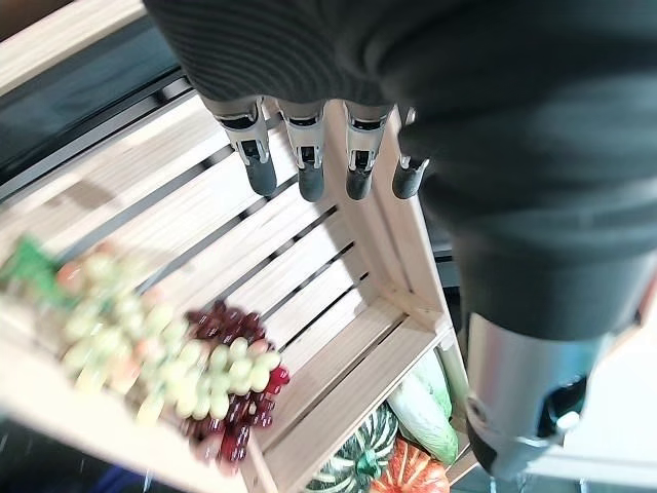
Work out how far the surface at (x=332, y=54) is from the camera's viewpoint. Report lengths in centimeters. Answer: 6.3 centimeters.
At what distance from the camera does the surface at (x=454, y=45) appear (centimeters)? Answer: 4.4 centimeters.
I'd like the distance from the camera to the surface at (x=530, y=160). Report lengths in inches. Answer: 1.8 inches.
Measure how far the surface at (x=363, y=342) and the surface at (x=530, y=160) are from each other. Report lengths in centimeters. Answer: 51.3 centimeters.
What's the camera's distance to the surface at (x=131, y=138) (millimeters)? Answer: 304 millimeters.
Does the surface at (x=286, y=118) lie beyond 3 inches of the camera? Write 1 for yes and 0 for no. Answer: 1
